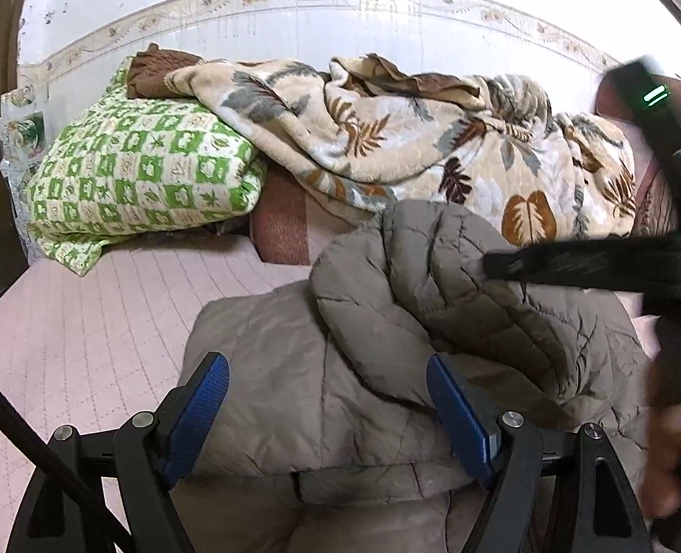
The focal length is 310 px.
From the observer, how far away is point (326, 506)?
0.151m

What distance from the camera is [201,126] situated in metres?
0.356

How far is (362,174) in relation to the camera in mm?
426

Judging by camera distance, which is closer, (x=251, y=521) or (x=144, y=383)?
(x=251, y=521)

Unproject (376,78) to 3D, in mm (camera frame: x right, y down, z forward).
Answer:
(75, -391, 517)

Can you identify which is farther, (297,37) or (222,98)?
(297,37)

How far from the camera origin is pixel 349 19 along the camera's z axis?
54.1 cm

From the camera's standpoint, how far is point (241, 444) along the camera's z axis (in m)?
0.159

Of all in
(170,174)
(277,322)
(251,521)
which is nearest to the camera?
(251,521)

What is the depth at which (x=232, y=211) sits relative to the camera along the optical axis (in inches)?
15.39

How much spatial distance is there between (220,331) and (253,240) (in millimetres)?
310

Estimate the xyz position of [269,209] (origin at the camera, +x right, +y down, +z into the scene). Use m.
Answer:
(-0.116, -0.109, 0.484)

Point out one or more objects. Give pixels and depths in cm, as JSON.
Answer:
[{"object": "pink quilted bed", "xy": [80, 320], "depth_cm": 31.1}, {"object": "green-and-white checked pillow", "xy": [141, 180], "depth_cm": 35.0}, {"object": "grey padded jacket", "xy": [380, 339], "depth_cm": 20.2}]

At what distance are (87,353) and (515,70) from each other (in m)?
1.066

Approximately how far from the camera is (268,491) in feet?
0.515

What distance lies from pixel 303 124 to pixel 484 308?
0.344 metres

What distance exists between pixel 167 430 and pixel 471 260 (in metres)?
0.221

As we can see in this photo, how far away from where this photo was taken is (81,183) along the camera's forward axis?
35.0 cm
